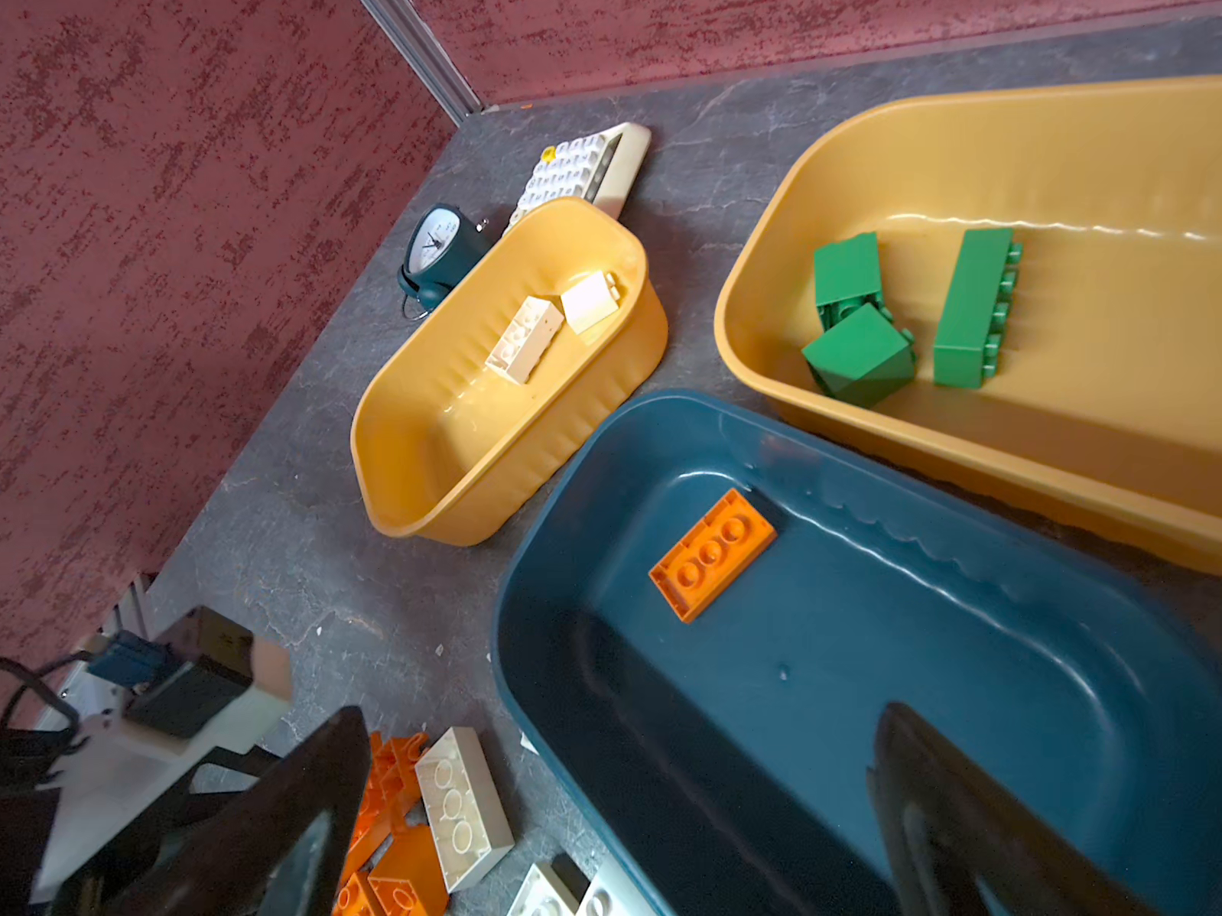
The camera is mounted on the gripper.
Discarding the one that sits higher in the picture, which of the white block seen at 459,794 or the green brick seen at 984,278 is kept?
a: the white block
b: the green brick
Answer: a
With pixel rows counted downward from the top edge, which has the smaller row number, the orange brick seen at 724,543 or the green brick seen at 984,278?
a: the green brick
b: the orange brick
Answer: a
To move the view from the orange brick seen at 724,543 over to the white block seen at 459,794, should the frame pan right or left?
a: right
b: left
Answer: b
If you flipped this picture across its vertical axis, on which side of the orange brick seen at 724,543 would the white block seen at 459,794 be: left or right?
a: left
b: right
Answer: b
